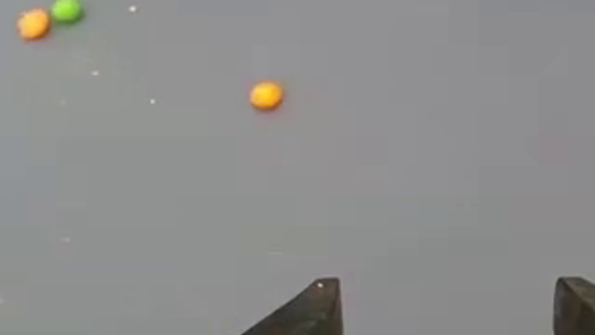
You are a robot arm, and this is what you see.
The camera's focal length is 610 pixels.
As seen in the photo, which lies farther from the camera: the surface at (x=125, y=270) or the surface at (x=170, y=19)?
the surface at (x=170, y=19)

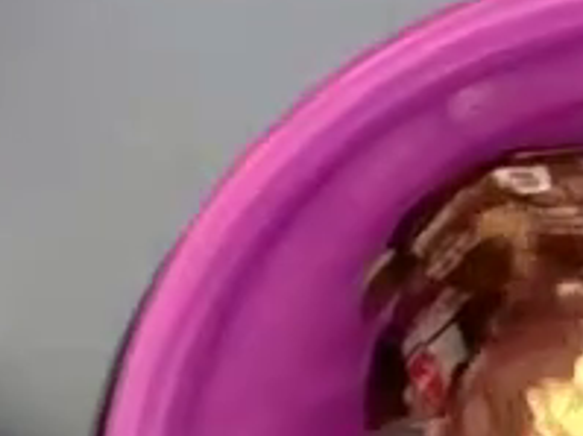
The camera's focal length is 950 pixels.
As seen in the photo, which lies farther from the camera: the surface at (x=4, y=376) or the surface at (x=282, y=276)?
the surface at (x=4, y=376)

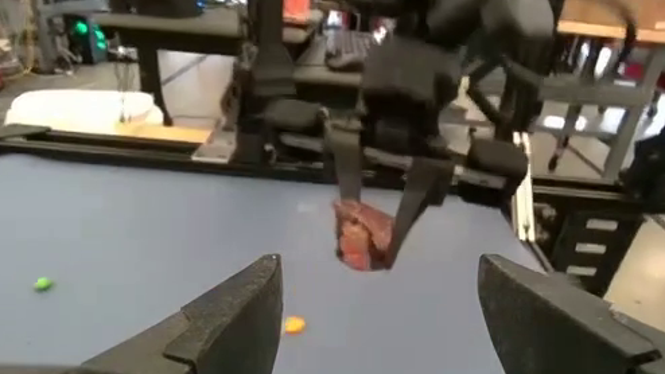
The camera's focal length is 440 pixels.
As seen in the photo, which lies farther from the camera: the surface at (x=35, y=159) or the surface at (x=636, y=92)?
the surface at (x=636, y=92)

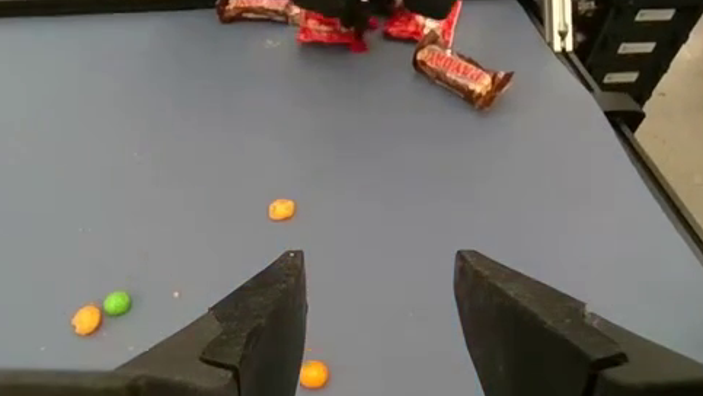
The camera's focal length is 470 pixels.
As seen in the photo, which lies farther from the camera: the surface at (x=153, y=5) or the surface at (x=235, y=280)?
the surface at (x=153, y=5)

